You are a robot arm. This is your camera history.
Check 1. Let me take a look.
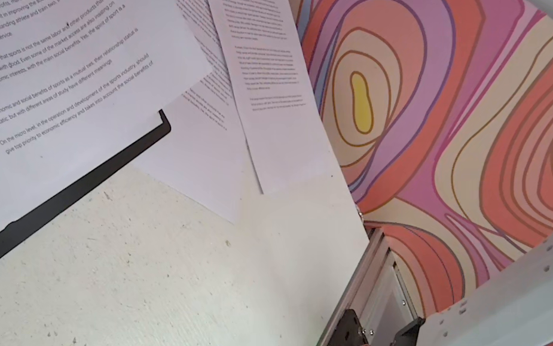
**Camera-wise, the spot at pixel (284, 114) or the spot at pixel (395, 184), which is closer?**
the spot at pixel (284, 114)

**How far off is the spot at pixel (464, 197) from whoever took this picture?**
0.703 m

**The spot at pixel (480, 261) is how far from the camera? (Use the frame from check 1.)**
0.729 m

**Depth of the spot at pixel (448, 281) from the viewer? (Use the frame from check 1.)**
0.767 m

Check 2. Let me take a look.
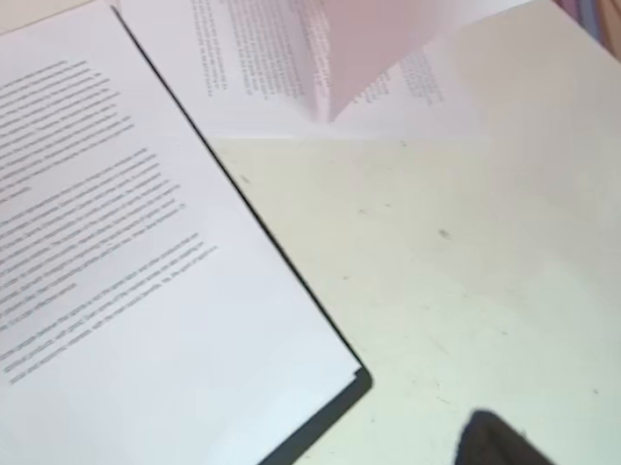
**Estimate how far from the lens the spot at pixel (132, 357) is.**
0.333 m

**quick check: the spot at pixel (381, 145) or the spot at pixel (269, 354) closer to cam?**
the spot at pixel (269, 354)

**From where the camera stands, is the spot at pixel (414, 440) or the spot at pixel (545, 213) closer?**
the spot at pixel (414, 440)

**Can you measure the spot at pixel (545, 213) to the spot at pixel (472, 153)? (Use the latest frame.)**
0.066 m

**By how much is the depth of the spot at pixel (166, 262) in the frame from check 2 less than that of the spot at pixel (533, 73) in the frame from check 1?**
0.250 m

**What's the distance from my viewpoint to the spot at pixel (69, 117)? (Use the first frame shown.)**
0.309 m

